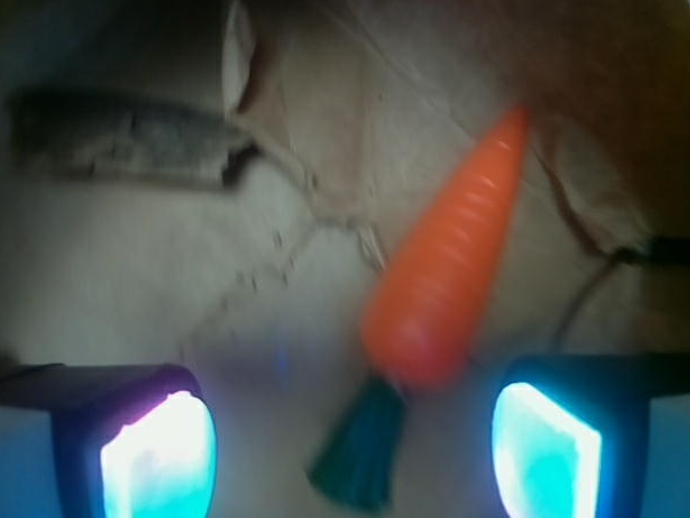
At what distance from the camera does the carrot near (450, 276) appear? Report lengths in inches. About 4.0 in.
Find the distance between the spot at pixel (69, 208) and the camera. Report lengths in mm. It's roughly 106 mm from the lens.
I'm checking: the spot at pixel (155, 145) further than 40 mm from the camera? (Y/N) Y
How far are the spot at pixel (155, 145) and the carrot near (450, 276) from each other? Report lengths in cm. ~8.7 cm
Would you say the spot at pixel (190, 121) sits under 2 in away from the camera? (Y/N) N
